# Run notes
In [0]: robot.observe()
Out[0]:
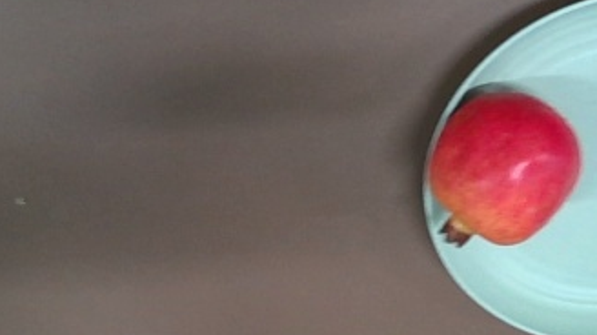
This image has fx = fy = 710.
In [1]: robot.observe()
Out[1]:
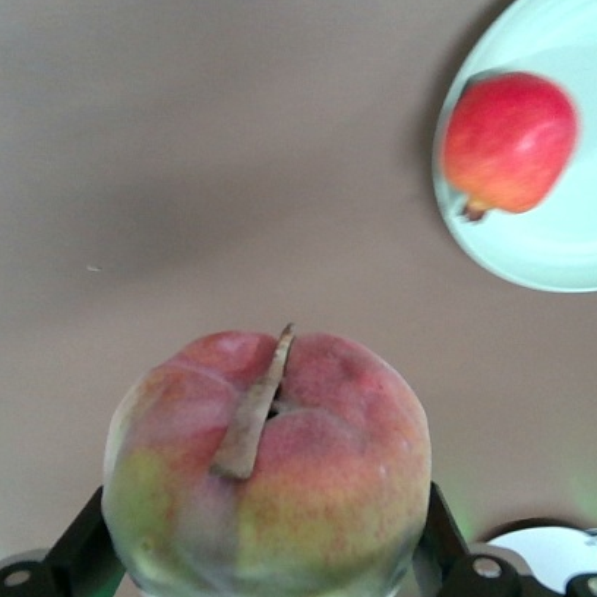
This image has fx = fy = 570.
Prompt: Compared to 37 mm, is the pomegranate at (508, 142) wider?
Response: yes

